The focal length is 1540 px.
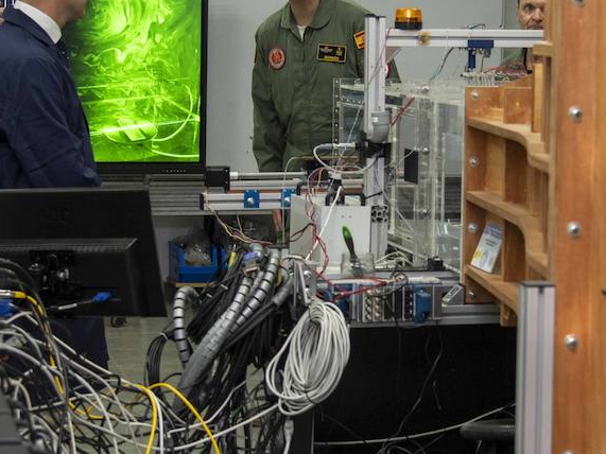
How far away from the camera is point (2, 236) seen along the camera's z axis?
2.79 metres

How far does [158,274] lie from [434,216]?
63cm

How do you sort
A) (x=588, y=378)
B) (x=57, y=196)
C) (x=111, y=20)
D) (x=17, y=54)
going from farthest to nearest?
1. (x=111, y=20)
2. (x=17, y=54)
3. (x=57, y=196)
4. (x=588, y=378)

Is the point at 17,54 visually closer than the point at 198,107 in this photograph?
Yes

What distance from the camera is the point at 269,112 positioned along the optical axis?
6.32 meters

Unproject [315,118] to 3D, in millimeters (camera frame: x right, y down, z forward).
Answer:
(50, -424, 6037)

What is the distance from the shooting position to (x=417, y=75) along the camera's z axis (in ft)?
25.3

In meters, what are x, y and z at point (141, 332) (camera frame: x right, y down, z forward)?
(-0.74, 0.49, 7.06)

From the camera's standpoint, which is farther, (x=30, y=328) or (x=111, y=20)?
(x=111, y=20)

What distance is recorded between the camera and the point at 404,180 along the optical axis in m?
3.35

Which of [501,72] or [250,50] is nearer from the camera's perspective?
[501,72]

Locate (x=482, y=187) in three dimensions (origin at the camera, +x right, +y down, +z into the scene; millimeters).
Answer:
(327, -72, 2815)

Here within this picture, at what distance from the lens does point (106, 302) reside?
2.81 m

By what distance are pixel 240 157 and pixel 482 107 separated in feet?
17.4

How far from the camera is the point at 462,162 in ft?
9.74

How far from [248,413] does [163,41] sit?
16.5 ft

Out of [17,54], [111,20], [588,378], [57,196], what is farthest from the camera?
[111,20]

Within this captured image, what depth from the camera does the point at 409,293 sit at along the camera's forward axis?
9.46ft

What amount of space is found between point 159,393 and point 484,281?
669 millimetres

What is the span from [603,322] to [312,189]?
182cm

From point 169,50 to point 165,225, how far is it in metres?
0.89

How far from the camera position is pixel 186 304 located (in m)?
3.10

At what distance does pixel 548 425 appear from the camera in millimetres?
1973
